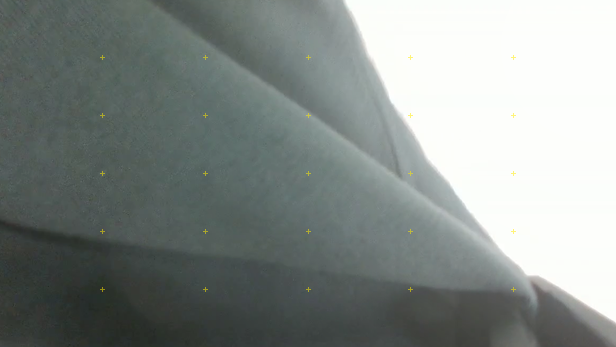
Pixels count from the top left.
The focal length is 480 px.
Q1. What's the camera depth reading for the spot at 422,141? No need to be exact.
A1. Roughly 19 cm.

